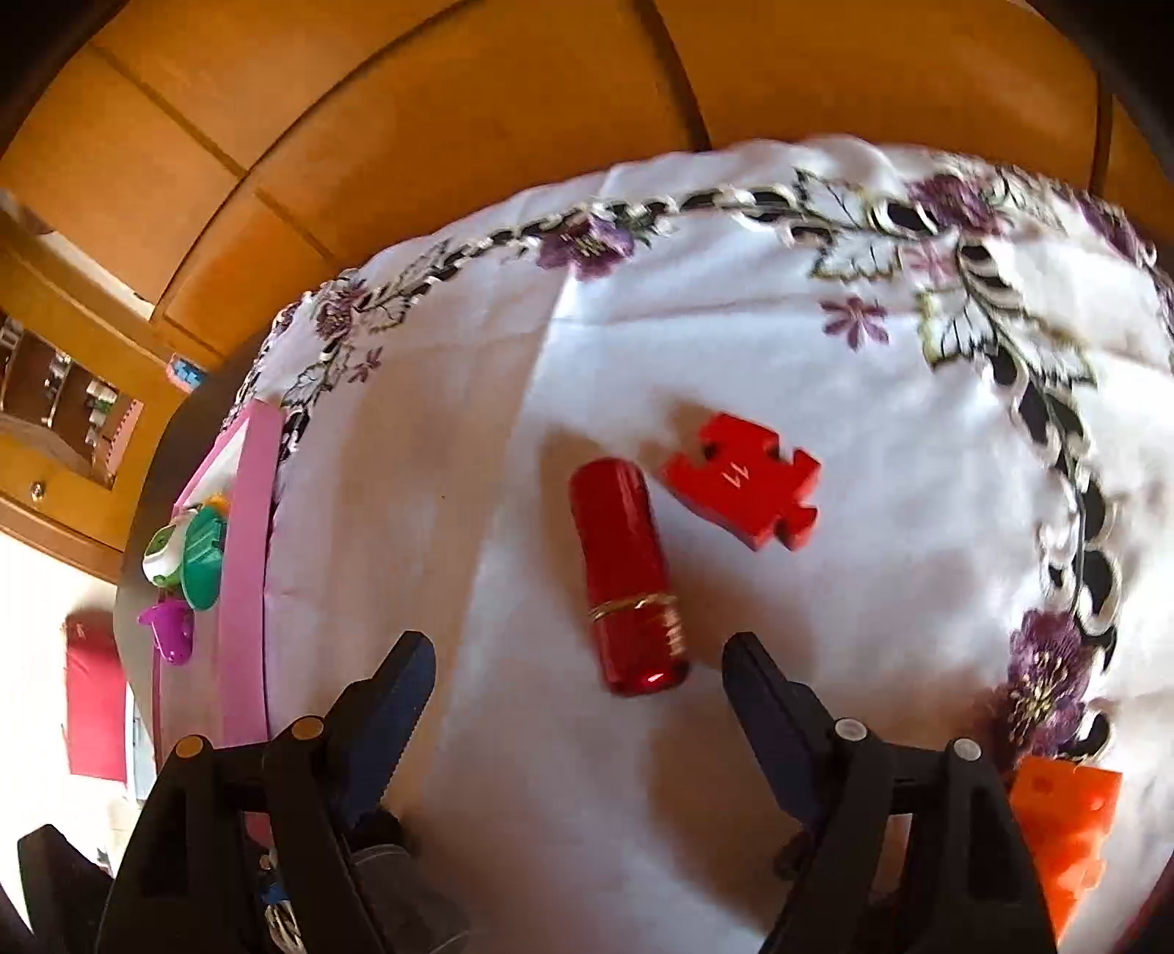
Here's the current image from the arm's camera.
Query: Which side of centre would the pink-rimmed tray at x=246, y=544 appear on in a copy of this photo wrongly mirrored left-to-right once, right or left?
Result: right
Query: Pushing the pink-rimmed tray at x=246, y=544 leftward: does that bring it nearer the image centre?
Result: no
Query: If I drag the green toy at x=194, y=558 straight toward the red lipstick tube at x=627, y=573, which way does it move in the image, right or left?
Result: right
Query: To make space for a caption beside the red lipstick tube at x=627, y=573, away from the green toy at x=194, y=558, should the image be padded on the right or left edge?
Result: right
